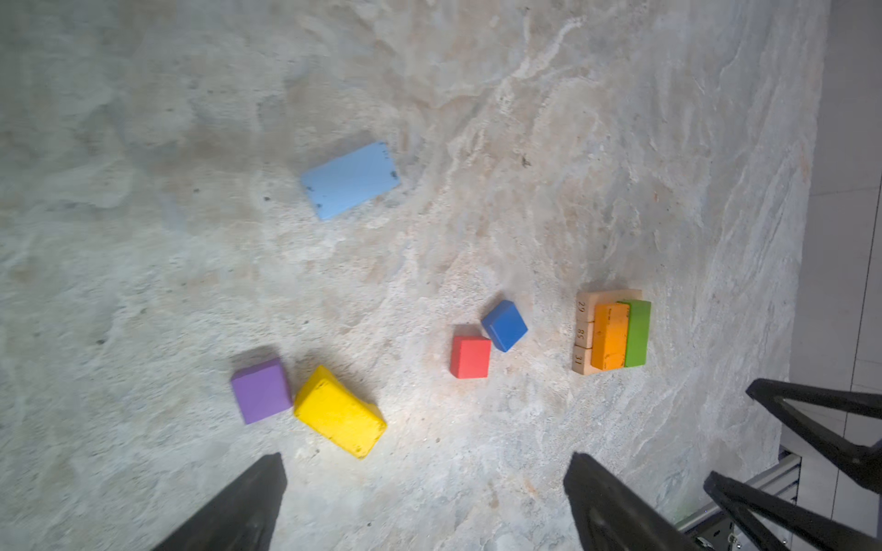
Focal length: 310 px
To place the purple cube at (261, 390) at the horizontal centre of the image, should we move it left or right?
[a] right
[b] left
[a]

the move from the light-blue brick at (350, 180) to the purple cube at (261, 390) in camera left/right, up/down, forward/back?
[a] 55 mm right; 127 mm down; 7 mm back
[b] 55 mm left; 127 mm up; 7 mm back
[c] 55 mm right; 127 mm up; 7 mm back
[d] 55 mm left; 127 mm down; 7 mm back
[d]

